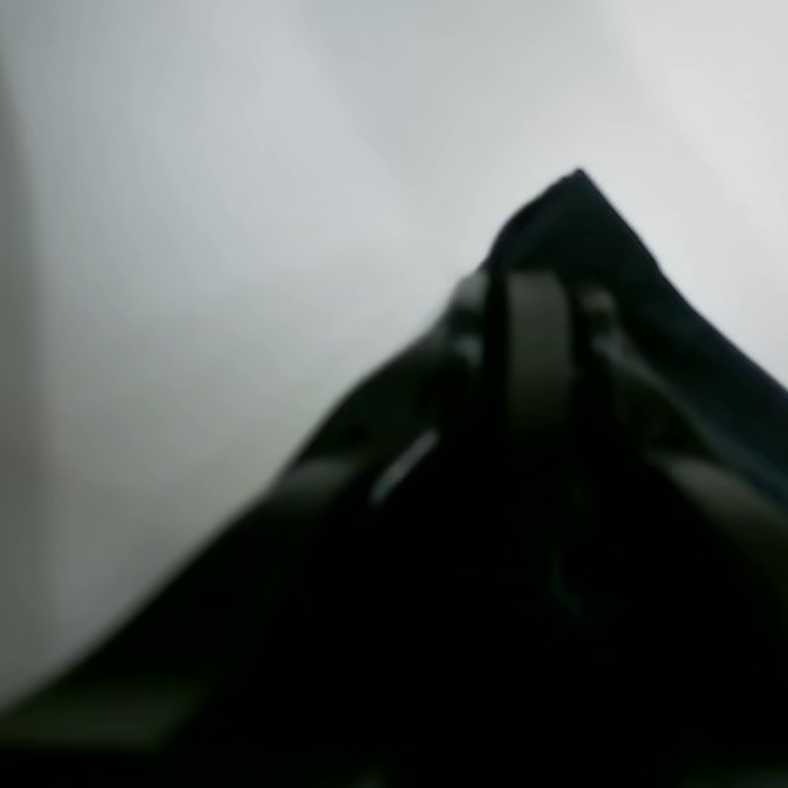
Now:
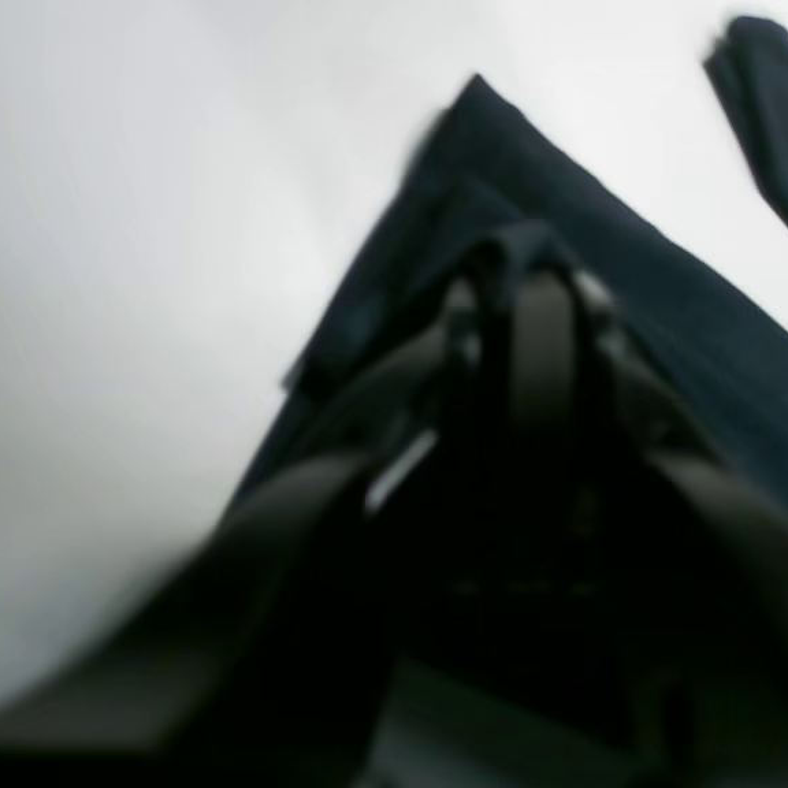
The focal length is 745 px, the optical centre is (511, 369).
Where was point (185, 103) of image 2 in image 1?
[375, 272]
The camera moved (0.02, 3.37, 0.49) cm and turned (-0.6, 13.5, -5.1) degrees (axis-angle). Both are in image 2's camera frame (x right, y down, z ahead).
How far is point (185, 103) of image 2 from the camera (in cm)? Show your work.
Match in image 1: (375, 272)
Lens distortion: small
Without the rotation = (375, 272) rotated by (0.6, -13.5, 5.1) degrees = (192, 236)
Shift in y = 236 - 103 = 133 px
Pixels from centre = 236 - 369 = -133 px
Depth = (focal length * move down - pixels from centre * move ahead) / shift = (745 * 3.37 - (-133) * 0.49) / 133 = (2510.65 - (-65.17)) / 133 = 2575.82 / 133 = 19.4 cm
